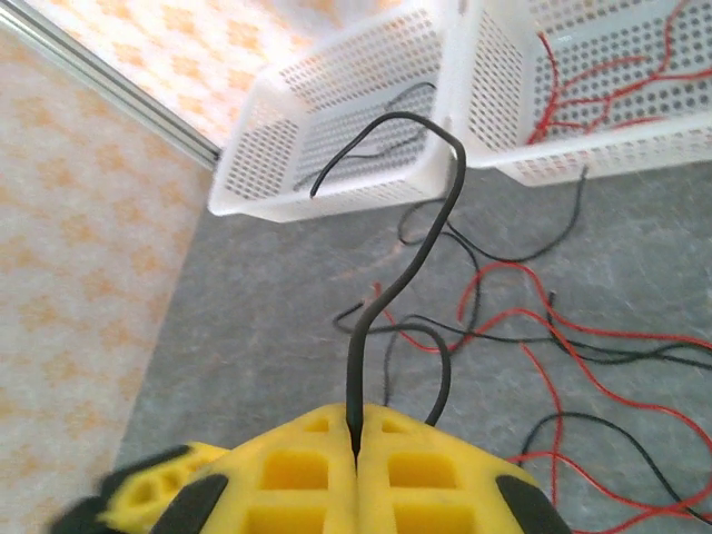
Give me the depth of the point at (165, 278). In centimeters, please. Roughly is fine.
83 centimeters.

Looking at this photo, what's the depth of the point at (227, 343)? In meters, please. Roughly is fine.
0.62 meters.

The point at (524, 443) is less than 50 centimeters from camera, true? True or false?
True.

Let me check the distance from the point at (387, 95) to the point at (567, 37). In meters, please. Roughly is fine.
0.24 meters.

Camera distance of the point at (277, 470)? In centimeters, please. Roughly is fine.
7 centimeters.

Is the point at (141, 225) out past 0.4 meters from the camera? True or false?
True.

